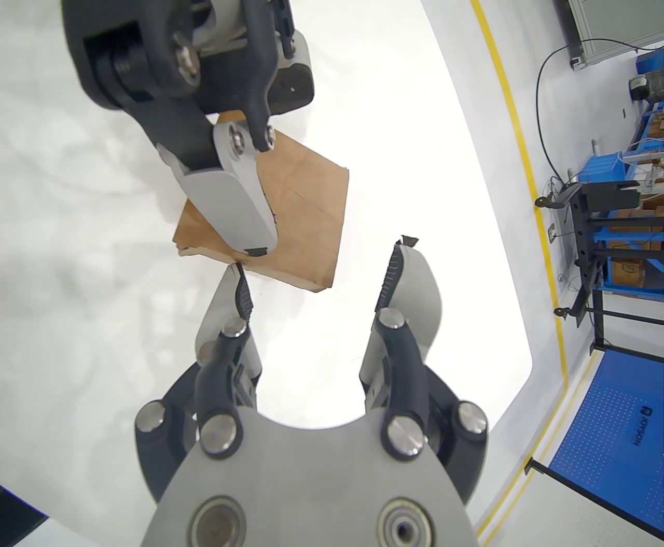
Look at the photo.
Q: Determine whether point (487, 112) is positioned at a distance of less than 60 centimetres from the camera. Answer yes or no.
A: No.
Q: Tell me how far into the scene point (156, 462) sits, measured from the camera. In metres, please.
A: About 0.061 metres.
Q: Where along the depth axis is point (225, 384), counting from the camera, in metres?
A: About 0.072 metres.
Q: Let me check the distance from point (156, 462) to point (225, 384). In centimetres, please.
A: About 2.4 centimetres.
